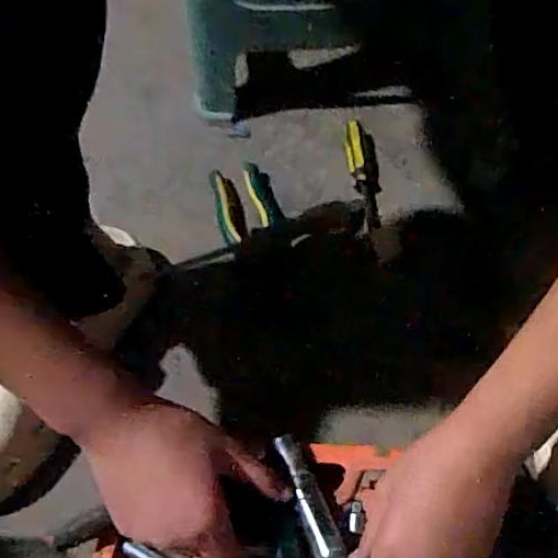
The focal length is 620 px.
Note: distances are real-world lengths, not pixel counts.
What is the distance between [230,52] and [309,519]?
0.46m

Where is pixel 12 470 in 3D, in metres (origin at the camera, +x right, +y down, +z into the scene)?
(-0.194, 0.147, 0.487)

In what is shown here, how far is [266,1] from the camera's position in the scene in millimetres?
633

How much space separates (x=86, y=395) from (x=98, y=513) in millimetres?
118

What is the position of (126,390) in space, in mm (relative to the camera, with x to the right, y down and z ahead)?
(-86, 68, 378)

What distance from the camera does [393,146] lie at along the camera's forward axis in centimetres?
67.2

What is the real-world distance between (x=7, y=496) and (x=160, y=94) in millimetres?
435

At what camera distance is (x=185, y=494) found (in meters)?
0.37

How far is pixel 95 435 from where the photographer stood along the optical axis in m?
0.38

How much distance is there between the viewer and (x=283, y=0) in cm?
63.5

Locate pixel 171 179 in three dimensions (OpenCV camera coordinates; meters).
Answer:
(-0.102, -0.095, 0.684)

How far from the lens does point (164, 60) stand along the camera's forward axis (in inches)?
28.61

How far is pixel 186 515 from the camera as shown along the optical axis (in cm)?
37.3

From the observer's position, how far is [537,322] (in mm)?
311

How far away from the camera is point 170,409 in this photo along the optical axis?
38.3cm
